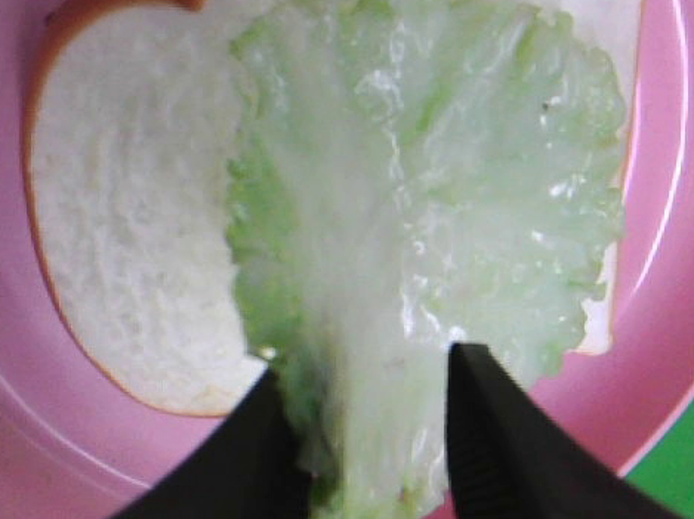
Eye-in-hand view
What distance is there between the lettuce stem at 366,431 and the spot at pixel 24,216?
8.6 cm

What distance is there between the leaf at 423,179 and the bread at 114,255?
6.3 cm

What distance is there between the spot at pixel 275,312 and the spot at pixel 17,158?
7.1 cm

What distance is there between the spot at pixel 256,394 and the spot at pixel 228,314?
5.3 cm

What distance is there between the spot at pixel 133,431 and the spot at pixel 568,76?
12.3 cm

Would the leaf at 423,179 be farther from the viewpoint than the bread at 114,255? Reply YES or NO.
NO

